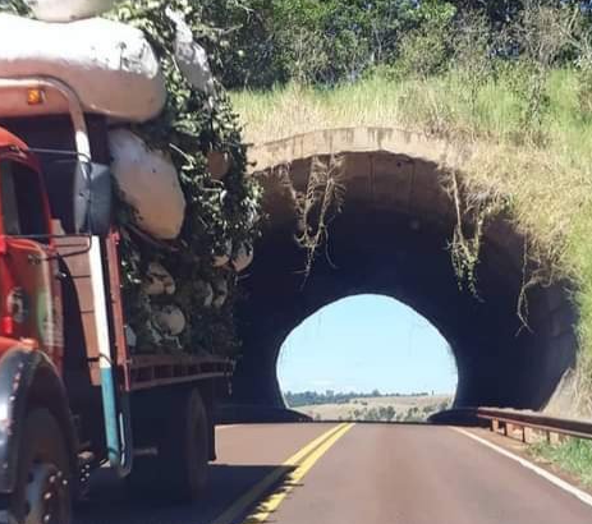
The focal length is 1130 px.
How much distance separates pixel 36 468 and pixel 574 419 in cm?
1172

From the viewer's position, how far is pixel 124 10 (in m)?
8.12

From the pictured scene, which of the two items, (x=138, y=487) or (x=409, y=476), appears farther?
(x=409, y=476)

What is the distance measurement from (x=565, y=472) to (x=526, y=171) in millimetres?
9224

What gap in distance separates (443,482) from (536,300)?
1356 cm

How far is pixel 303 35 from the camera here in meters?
31.7

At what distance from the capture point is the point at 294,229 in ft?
92.9

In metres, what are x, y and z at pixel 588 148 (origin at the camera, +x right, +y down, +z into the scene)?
(6.11, -2.36, 23.76)

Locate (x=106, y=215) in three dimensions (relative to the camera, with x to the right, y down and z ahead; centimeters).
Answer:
(-118, -29, 702)

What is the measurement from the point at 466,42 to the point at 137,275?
2230 centimetres

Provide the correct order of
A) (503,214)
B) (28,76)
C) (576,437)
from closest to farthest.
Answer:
(28,76)
(576,437)
(503,214)

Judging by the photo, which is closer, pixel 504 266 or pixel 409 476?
pixel 409 476

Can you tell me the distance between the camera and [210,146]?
32.3ft

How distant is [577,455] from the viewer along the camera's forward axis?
16368 mm

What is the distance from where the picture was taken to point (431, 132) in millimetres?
23542

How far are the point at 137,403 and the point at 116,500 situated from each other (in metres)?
1.73

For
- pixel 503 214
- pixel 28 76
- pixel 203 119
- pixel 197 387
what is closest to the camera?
pixel 28 76

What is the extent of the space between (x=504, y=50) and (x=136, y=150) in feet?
81.3

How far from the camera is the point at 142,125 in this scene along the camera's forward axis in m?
8.53

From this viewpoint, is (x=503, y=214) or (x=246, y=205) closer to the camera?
(x=246, y=205)

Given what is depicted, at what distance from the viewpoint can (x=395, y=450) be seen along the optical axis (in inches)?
733

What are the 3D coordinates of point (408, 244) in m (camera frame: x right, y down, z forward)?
(3.17, -0.49, 32.10)

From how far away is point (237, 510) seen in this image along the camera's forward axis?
34.1 feet
